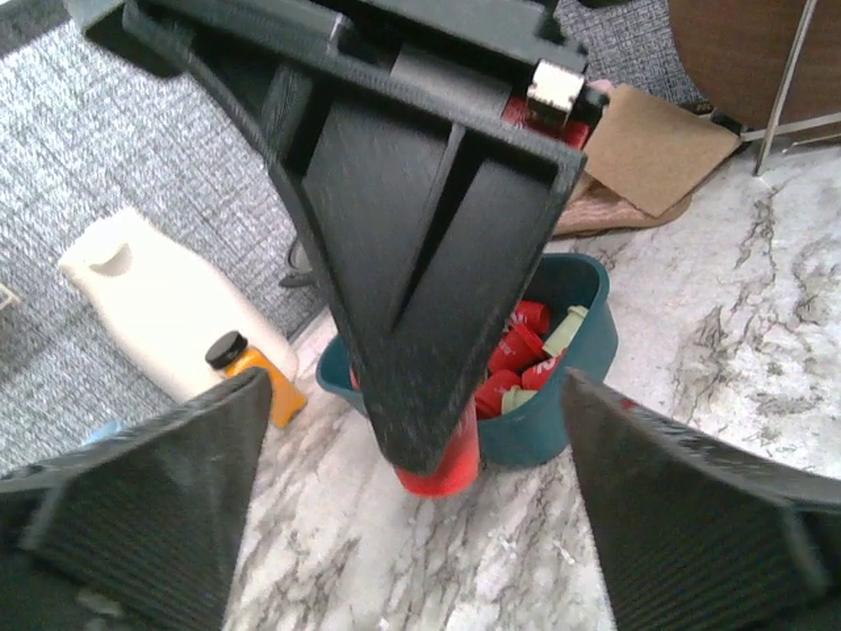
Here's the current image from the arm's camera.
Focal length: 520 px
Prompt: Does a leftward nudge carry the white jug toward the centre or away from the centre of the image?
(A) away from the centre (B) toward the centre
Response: (A) away from the centre

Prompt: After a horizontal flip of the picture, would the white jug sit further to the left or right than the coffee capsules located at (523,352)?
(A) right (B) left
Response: (A) right

